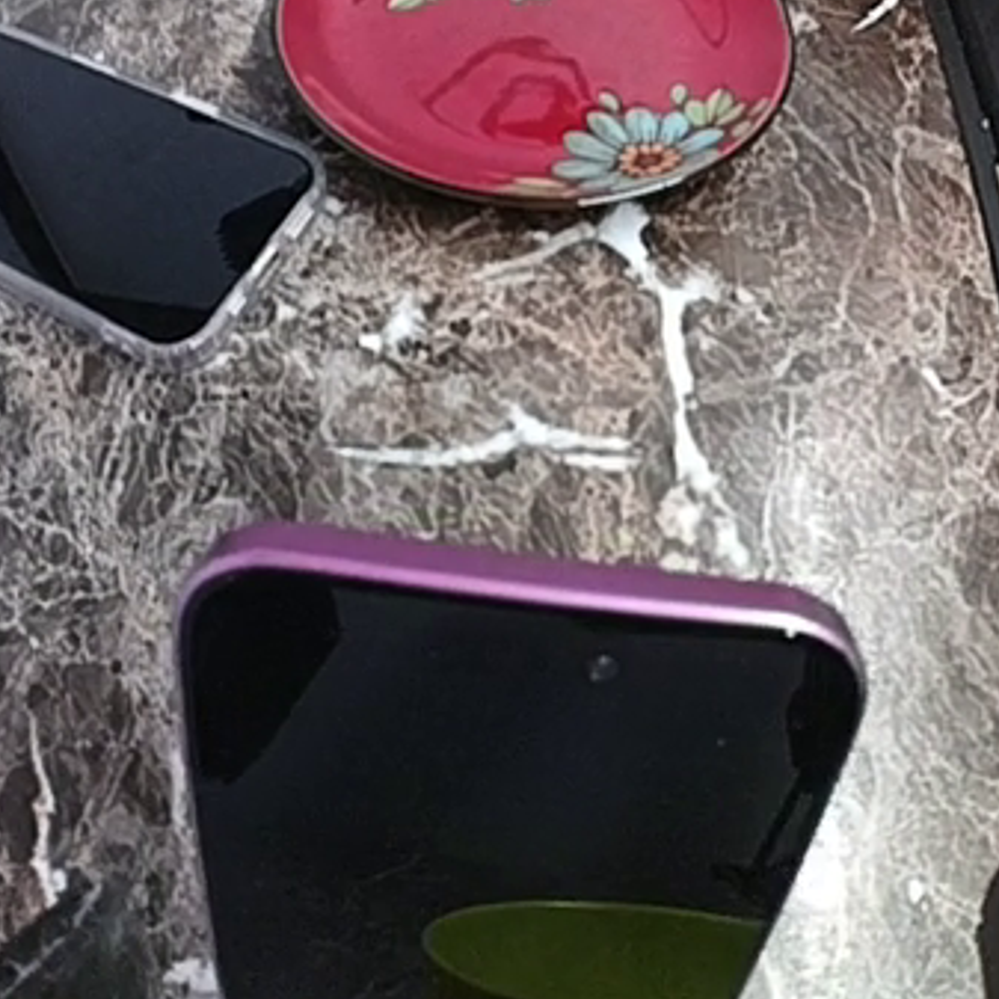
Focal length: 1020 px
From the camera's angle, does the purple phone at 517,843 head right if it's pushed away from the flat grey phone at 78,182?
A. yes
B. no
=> A. yes
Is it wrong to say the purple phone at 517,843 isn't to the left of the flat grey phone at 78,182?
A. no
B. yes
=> A. no
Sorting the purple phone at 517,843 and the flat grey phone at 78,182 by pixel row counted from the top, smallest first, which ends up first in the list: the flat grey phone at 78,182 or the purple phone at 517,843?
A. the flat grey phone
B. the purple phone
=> A. the flat grey phone
